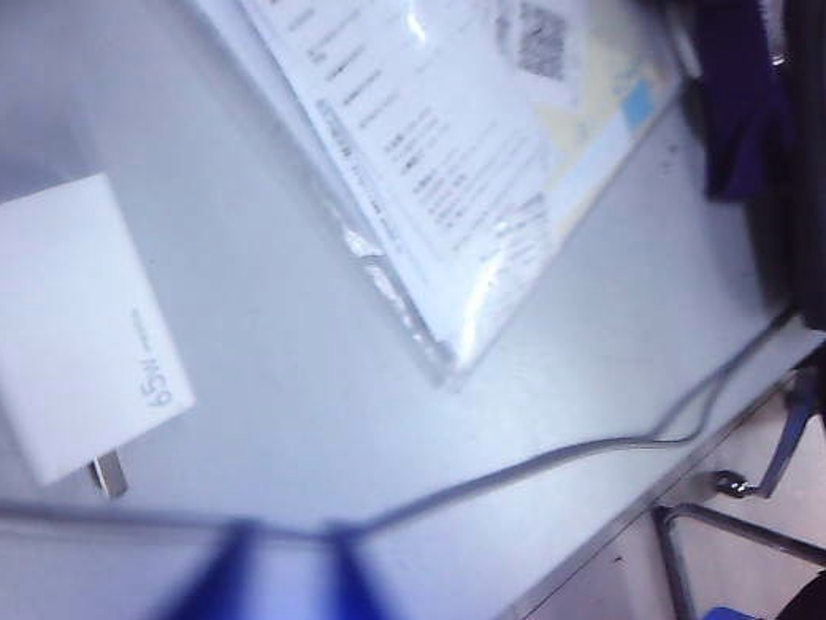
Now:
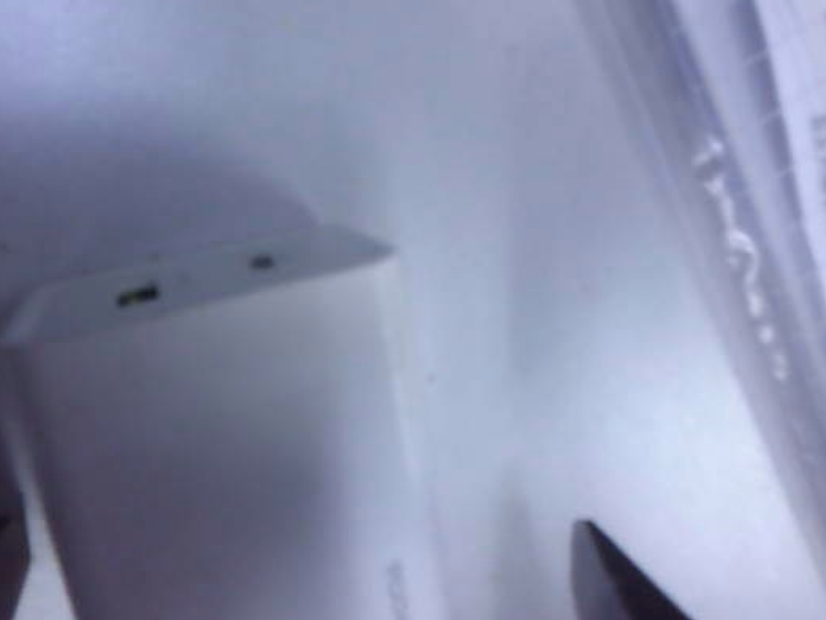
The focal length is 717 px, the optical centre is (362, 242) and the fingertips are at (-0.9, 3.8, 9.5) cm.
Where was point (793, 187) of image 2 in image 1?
[317, 135]
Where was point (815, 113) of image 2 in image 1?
[317, 99]
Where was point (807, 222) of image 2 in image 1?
[329, 152]
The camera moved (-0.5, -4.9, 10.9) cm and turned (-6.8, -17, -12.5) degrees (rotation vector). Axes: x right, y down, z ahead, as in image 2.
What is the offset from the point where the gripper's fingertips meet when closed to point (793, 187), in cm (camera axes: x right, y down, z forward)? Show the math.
Same point in image 1: (317, 135)
Lens distortion: small
Corrected for the turn = (317, 135) rotated by (6.8, 17, 12.5) degrees = (569, 58)
Parallax in x = 569 - 793 = -224 px
Pixels from centre = 569 - 362 = 207 px
Depth = (focal length × move right - pixels from centre × move ahead) / parallax = (717 × (-0.5) - 207 × 10.9) / (-224) = (-358.5 - 2256.3) / (-224) = -2614.8 / (-224) = 11.7 cm
Right of the camera = (x - centre x) × depth / focal length = (793 - 362) × 11.7 / 717 = 7.0 cm
Down from the camera = (y - centre y) × depth / focal length = (187 - 242) × 11.7 / 717 = -0.9 cm
Offset = (right, down, depth) - fingertips = (7.0, -0.9, 11.7) - (-0.9, 3.8, 9.5) = (7.9, -4.7, 2.2) cm
Is that point where the fingertips would close? no
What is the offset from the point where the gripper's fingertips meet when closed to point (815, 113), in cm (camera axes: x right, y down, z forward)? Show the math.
Same point in image 1: (317, 99)
Lens distortion: small
Corrected for the turn = (317, 99) rotated by (6.8, 17, 12.5) degrees = (578, 19)
Parallax in x = 578 - 815 = -237 px
Pixels from centre = 578 - 362 = 216 px
Depth = (focal length × move right - pixels from centre × move ahead) / parallax = (717 × (-0.5) - 216 × 10.9) / (-237) = (-358.5 - 2354.4) / (-237) = -2712.9 / (-237) = 11.4 cm
Right of the camera = (x - centre x) × depth / focal length = (815 - 362) × 11.4 / 717 = 7.2 cm
Down from the camera = (y - centre y) × depth / focal length = (113 - 242) × 11.4 / 717 = -2.1 cm
Offset = (right, down, depth) - fingertips = (7.2, -2.1, 11.4) - (-0.9, 3.8, 9.5) = (8.1, -5.9, 1.9) cm
Is that point where the fingertips would close? no
